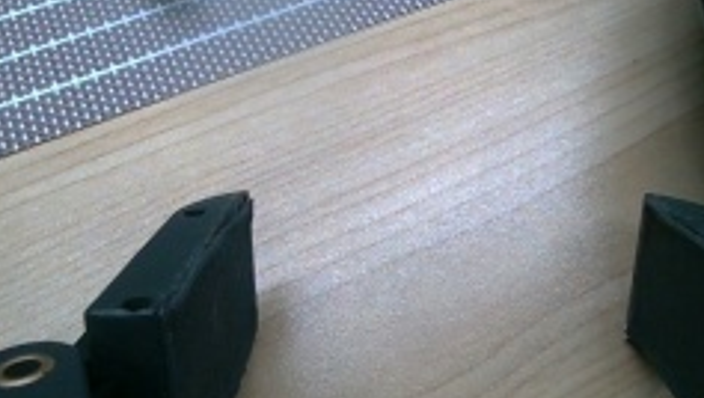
**Taking 4 cm as the threshold, is the surface at x=138, y=325 beyond it from the camera? Answer yes or no.**
yes

**Do you think the surface at x=340, y=66 or the surface at x=87, y=262 is closer to the camera?**
Closer: the surface at x=87, y=262

**Kindly provide the distance between the surface at x=565, y=164 and the surface at x=464, y=248.**
It comes to 3 cm.

**Tell me the distance from the viewpoint to the surface at x=464, y=248.**
Its depth is about 11 cm.

**Depth to the surface at x=559, y=105, please.**
Roughly 13 cm from the viewpoint.

